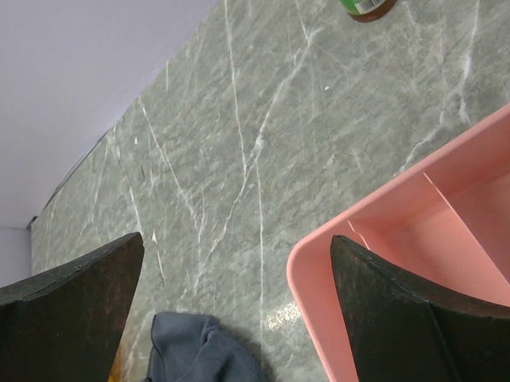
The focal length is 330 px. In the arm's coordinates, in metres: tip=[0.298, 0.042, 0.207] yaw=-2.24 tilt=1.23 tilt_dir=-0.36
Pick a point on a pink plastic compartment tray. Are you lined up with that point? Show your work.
Pink plastic compartment tray: pixel (438, 220)
Where the gripper would land if lowered straight down: (389, 262)
Gap right in the image ≈ 0.044 m
Gap up in the image ≈ 0.032 m
Image right, in the arm's axes = (cos(yaw), sin(yaw)) = (cos(-2.24), sin(-2.24)) = (-0.620, -0.784)
Image up, in the arm's axes = (-sin(yaw), cos(yaw)) = (0.784, -0.620)
Move = gap right * image right + gap up * image up = 0.044 * (-0.620, -0.784) + 0.032 * (0.784, -0.620) = (-0.002, -0.054) m
New position = tip + move = (0.298, 0.042) + (-0.002, -0.054) = (0.296, -0.012) m
Distance to move = sqrt((-0.002)^2 + (-0.054)^2) = 0.054 m
Lined up (within 0.02 m)? 0.054 >= 0.02, so no
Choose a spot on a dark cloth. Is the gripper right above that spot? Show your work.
Dark cloth: pixel (200, 367)
Where the gripper would land if lowered straight down: (389, 262)
Gap right in the image ≈ -0.199 m
Gap up in the image ≈ -0.109 m
Image right, in the arm's axes = (cos(yaw), sin(yaw)) = (cos(-2.24), sin(-2.24)) = (-0.620, -0.784)
Image up, in the arm's axes = (-sin(yaw), cos(yaw)) = (0.784, -0.620)
Move = gap right * image right + gap up * image up = -0.199 * (-0.620, -0.784) + (-0.109) * (0.784, -0.620) = (0.038, 0.224) m
New position = tip + move = (0.298, 0.042) + (0.038, 0.224) = (0.336, 0.266) m
Distance to move = sqrt(0.038^2 + 0.224^2) = 0.227 m
Lined up (within 0.02 m)? 0.227 >= 0.02, so no
